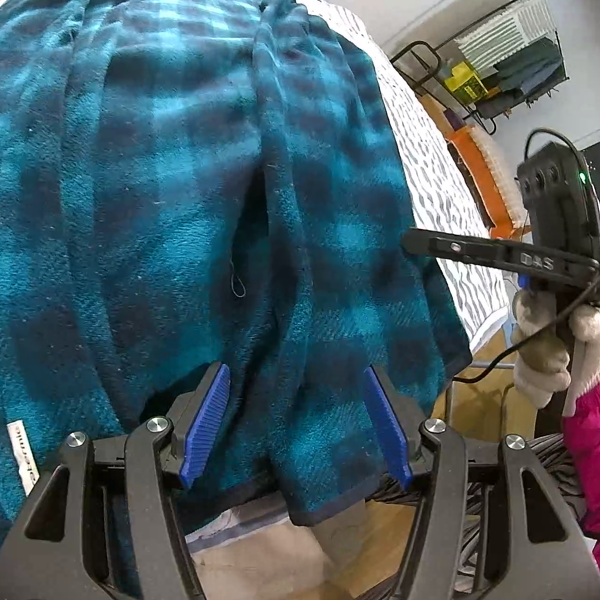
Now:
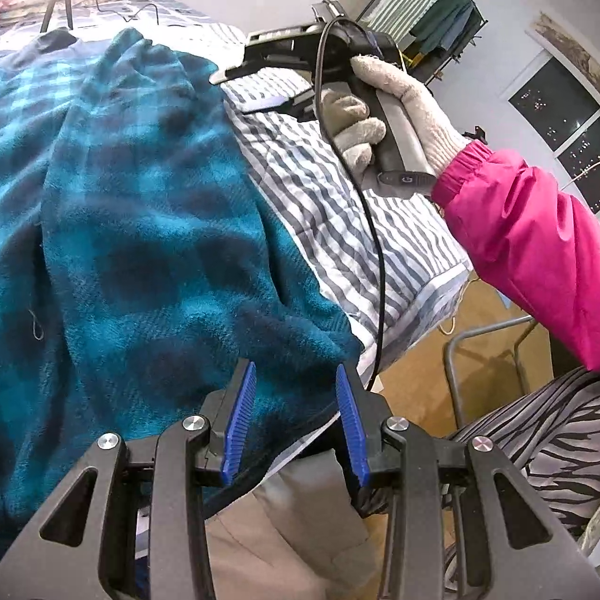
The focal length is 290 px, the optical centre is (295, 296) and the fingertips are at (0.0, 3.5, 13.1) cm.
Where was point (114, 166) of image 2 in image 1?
[319, 135]
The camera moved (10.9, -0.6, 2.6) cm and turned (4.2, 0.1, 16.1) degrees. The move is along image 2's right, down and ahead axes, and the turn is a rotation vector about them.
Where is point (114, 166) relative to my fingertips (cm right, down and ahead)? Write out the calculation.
Match in image 1: (319, 135)
Lens distortion: too large to triangulate
Depth ≈ 16.1 cm
Right of the camera ≈ -12.9 cm
Down from the camera ≈ -9.3 cm
From the fingertips = (right, down, depth) - fingertips = (-12.9, -9.3, 16.1) - (0.0, 3.5, 13.1) = (-12.9, -12.8, 3.0) cm
Between the fingers? no
